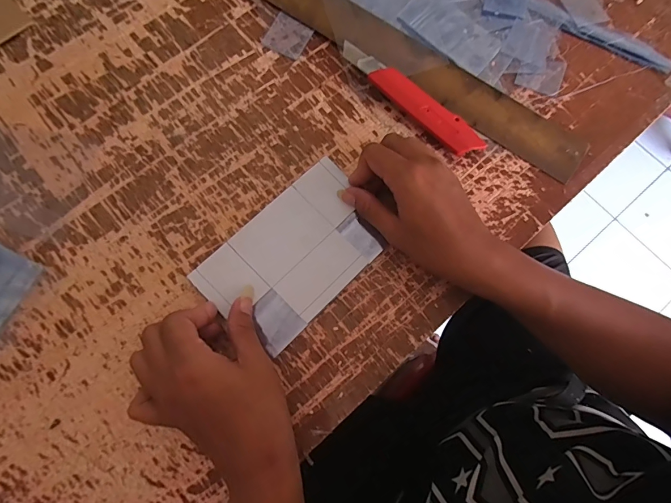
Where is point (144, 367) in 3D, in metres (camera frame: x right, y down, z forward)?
(-0.142, 0.087, 0.302)

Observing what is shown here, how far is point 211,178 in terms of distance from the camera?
38.5 centimetres

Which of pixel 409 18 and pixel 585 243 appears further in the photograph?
pixel 585 243

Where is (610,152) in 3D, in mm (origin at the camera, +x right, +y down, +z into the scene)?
(285, -103, 370)

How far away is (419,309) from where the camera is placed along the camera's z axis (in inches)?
13.58

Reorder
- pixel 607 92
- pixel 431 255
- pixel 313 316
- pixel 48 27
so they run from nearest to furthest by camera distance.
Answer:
pixel 431 255 → pixel 313 316 → pixel 607 92 → pixel 48 27

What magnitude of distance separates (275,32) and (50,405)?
41.3cm

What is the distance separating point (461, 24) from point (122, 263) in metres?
0.420

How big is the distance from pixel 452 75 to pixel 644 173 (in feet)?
4.409

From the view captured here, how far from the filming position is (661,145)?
1.298 metres

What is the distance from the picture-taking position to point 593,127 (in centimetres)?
37.5

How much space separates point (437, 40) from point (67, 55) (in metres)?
0.389

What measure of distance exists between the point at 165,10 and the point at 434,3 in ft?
0.970

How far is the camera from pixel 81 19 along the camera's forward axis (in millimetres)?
440

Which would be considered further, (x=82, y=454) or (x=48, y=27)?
(x=48, y=27)

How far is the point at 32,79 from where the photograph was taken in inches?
16.56

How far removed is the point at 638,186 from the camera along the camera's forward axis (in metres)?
1.275

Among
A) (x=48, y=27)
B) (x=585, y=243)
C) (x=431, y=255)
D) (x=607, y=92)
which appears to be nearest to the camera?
(x=431, y=255)

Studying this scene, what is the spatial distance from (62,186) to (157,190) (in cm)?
8.9

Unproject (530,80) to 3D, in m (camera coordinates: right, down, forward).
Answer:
(0.210, -0.184, 0.393)

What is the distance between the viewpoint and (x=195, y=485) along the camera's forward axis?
32.0cm

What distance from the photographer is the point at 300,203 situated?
0.365 meters
